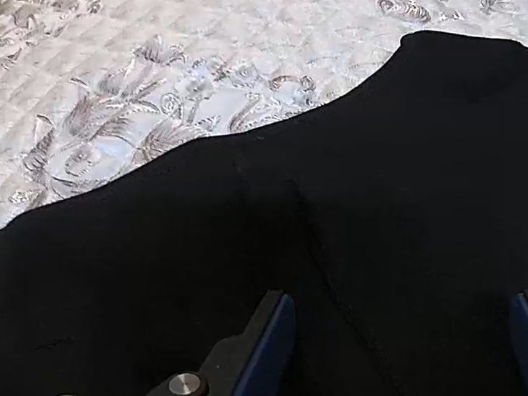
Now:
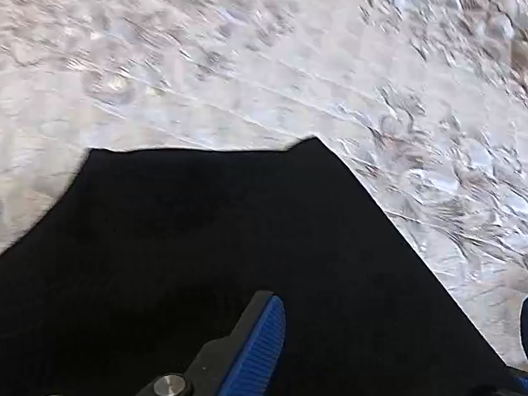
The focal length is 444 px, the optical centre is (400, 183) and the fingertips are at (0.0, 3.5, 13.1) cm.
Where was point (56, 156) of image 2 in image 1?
[366, 52]
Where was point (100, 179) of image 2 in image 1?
[432, 57]
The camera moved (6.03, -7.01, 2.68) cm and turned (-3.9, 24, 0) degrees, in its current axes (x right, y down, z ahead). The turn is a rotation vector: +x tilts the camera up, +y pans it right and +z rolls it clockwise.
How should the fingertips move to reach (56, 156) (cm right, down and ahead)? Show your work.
Same point in image 1: (366, 52)
Lens distortion: large, but it has little effect on this depth
With the camera's turn undone = (366, 52) rotated by (3.9, -24, 0) degrees = (156, -2)
Shift in y = -2 - 156 = -158 px
Pixels from centre = -2 - 183 = -185 px
Depth = (focal length · move down - pixels from centre · move ahead) / shift = (444 · (-7.01) - (-185) · 2.68) / (-158) = (-3112.44 - (-495.8)) / (-158) = -2616.64 / (-158) = 16.6 cm
Right of the camera ≈ -16.7 cm
Down from the camera ≈ -1.3 cm
Offset = (right, down, depth) - fingertips = (-16.7, -1.3, 16.6) - (0.0, 3.5, 13.1) = (-16.7, -4.8, 3.5) cm
Between the fingers? no
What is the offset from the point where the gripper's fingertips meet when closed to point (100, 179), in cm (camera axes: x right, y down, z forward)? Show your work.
Same point in image 1: (432, 57)
Lens distortion: large, but it has little effect on this depth
With the camera's turn undone = (432, 57) rotated by (3.9, -24, 0) degrees = (238, 14)
Shift in y = 14 - 179 = -165 px
Pixels from centre = 14 - 183 = -169 px
Depth = (focal length · move down - pixels from centre · move ahead) / shift = (444 · (-7.01) - (-169) · 2.68) / (-165) = (-3112.44 - (-452.92)) / (-165) = -2659.52 / (-165) = 16.1 cm
Right of the camera ≈ -13.1 cm
Down from the camera ≈ -0.2 cm
Offset = (right, down, depth) - fingertips = (-13.1, -0.2, 16.1) - (0.0, 3.5, 13.1) = (-13.1, -3.7, 3.0) cm
Between the fingers? no
